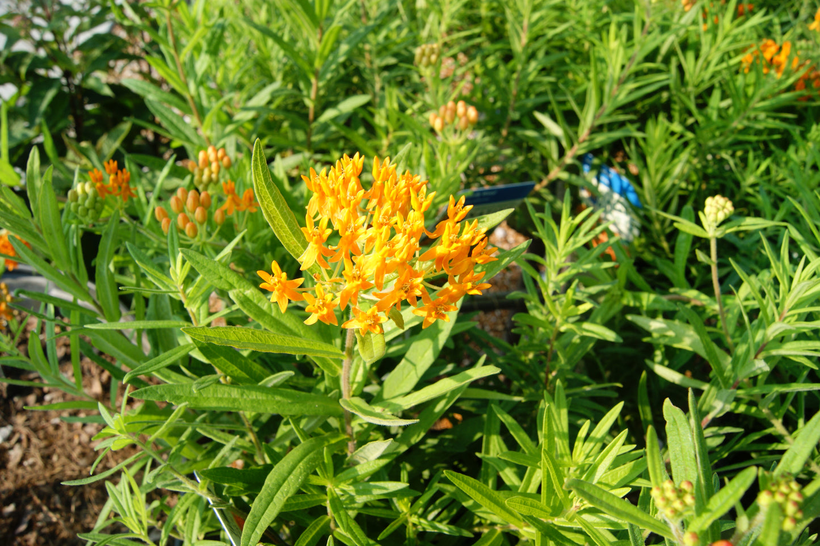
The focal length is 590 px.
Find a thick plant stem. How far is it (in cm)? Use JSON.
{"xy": [347, 387], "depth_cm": 21.0}
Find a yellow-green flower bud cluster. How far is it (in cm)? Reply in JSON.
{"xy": [187, 211], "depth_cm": 25.6}
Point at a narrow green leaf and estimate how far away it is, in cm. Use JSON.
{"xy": [243, 399], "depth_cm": 19.3}
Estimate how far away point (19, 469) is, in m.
0.371
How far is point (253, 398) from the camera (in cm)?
19.7
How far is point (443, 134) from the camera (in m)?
0.337
